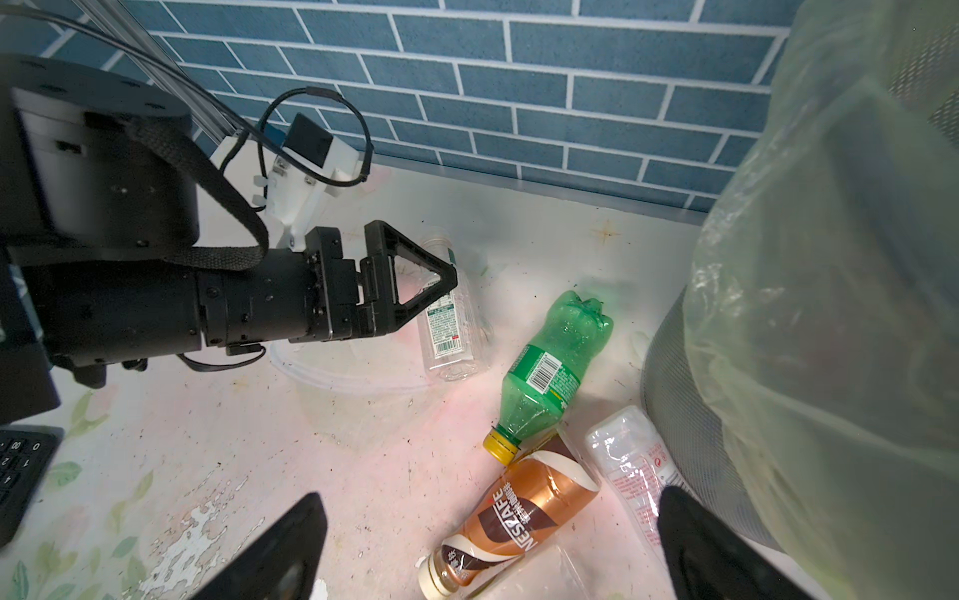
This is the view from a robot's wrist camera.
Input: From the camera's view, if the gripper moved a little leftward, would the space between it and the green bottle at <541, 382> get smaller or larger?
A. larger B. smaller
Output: A
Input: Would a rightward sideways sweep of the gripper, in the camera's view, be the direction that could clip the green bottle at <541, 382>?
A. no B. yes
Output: B
